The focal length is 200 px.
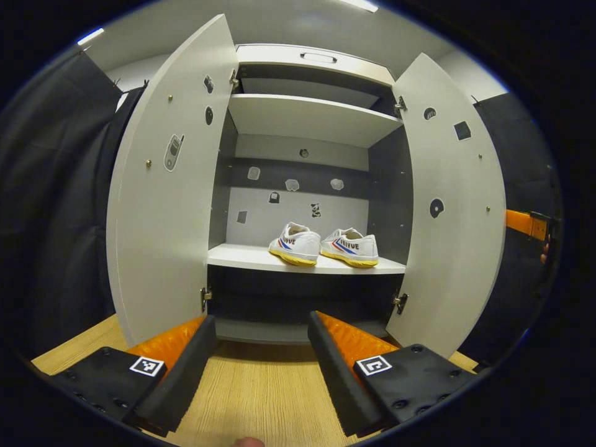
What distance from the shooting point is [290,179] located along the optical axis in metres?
0.660

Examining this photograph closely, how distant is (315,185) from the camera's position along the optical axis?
0.676m

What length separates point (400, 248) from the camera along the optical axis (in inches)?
20.01

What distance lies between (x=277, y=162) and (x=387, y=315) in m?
0.670

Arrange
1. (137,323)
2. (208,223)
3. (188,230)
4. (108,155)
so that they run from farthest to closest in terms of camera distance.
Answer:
(108,155) > (208,223) > (188,230) > (137,323)

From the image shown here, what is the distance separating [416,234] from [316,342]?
428mm

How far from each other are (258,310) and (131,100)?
1.511 meters

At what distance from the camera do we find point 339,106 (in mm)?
466

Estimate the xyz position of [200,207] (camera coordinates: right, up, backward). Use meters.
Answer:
(-0.188, 0.036, -0.351)

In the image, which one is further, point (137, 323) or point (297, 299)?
point (297, 299)

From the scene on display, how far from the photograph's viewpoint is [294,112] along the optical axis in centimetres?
50.8

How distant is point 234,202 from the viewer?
2.073 ft

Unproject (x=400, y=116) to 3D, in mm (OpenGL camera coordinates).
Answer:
(329, 358, -459)

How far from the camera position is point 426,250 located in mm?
391

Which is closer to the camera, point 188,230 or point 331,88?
point 188,230

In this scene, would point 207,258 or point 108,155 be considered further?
point 108,155

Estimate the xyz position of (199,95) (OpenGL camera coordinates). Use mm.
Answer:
(-156, 257, -246)

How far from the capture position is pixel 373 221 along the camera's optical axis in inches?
26.05

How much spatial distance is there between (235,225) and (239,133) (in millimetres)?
378

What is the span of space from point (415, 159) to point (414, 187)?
0.082 m

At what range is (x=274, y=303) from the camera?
680 mm

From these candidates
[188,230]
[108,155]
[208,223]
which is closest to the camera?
[188,230]

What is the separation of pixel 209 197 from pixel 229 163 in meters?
0.236
